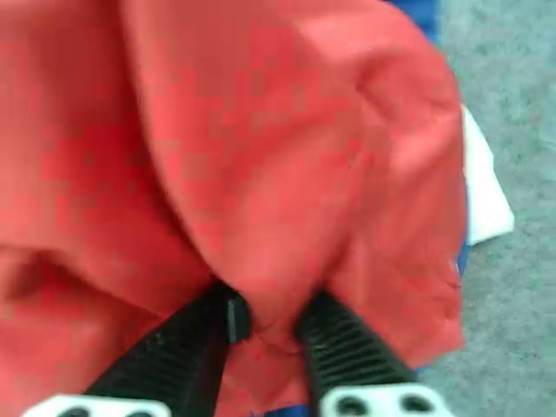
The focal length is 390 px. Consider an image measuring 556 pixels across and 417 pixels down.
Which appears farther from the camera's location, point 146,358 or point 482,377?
point 482,377

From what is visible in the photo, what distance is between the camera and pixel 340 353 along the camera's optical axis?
0.091 m

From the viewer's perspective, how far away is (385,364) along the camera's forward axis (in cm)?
8.6

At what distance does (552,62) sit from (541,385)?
0.151 meters

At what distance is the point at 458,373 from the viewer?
0.191 metres

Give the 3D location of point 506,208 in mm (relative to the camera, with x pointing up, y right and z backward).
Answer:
(-1, 102, -171)

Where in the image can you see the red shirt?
(261, 156)

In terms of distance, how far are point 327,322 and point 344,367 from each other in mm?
17

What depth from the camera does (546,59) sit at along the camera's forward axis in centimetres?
16.4

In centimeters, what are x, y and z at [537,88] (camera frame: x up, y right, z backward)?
(4.9, 11.3, -16.6)

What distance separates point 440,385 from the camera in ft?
0.630

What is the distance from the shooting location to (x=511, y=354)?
0.189 meters

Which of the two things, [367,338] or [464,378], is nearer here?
[367,338]

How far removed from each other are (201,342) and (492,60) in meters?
0.159

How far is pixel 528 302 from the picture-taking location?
18.4 cm

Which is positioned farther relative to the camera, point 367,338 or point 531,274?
point 531,274

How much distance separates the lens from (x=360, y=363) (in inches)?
3.44

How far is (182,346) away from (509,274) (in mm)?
157
